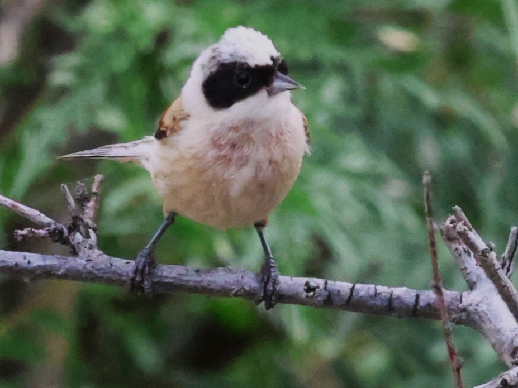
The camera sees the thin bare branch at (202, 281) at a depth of 31.2 centimetres.
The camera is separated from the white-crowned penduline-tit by 34.6 centimetres.
